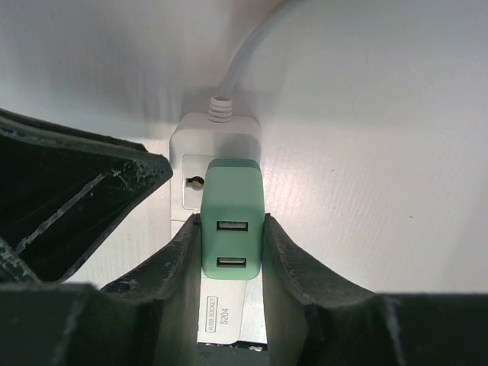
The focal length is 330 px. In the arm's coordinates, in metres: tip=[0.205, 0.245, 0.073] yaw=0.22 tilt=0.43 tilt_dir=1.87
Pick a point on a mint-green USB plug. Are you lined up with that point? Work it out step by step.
Mint-green USB plug: pixel (232, 209)
Where the gripper would land: (233, 220)
Gap right in the picture ≈ 0.000 m
Gap up in the picture ≈ 0.015 m
Picture right, in the arm's axes = (cos(yaw), sin(yaw)) = (cos(0.22), sin(0.22)) = (0.976, 0.218)
Picture up, in the arm's axes = (-sin(yaw), cos(yaw)) = (-0.218, 0.976)
Move = gap right · picture right + gap up · picture up = 0.000 · (0.976, 0.218) + 0.015 · (-0.218, 0.976) = (-0.003, 0.015) m
Goal = tip + move = (0.205, 0.245) + (-0.003, 0.015) = (0.202, 0.260) m
Distance to move = √((-0.003)² + 0.015²) = 0.015 m
Lined up (within 0.02 m)? 0.015 < 0.02, so yes
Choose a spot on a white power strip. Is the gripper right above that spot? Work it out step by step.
White power strip: pixel (206, 140)
Where the gripper would land: (233, 220)
Gap right in the picture ≈ -0.016 m
Gap up in the picture ≈ 0.026 m
Picture right, in the arm's axes = (cos(yaw), sin(yaw)) = (cos(0.22), sin(0.22)) = (0.976, 0.218)
Picture up, in the arm's axes = (-sin(yaw), cos(yaw)) = (-0.218, 0.976)
Move = gap right · picture right + gap up · picture up = -0.016 · (0.976, 0.218) + 0.026 · (-0.218, 0.976) = (-0.021, 0.022) m
Goal = tip + move = (0.205, 0.245) + (-0.021, 0.022) = (0.184, 0.267) m
Distance to move = √((-0.021)² + 0.022²) = 0.030 m
Lined up (within 0.02 m)? 0.030 ≥ 0.02, so no
